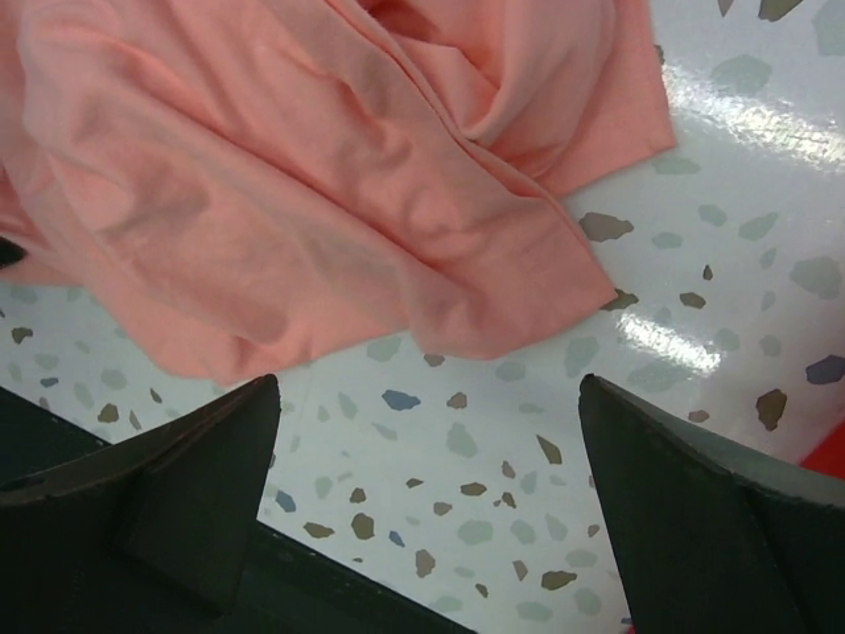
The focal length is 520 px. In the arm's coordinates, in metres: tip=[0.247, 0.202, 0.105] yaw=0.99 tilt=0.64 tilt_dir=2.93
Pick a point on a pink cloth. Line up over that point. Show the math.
Pink cloth: pixel (280, 184)
Where the gripper would land: (477, 319)
Error right in the image ≈ -0.069 m
Error up in the image ≈ 0.055 m
Image right, in the arm's axes = (cos(yaw), sin(yaw)) = (cos(0.99), sin(0.99)) = (0.549, 0.836)
Image up, in the arm's axes = (-sin(yaw), cos(yaw)) = (-0.836, 0.549)
Move = error right · image right + error up · image up = -0.069 · (0.549, 0.836) + 0.055 · (-0.836, 0.549) = (-0.084, -0.027) m
Target = tip + move = (0.247, 0.202) + (-0.084, -0.027) = (0.163, 0.175) m
Length of the move = √((-0.084)² + (-0.027)²) = 0.088 m
Lined up before moving (within 0.02 m)? 0.088 ≥ 0.02, so no
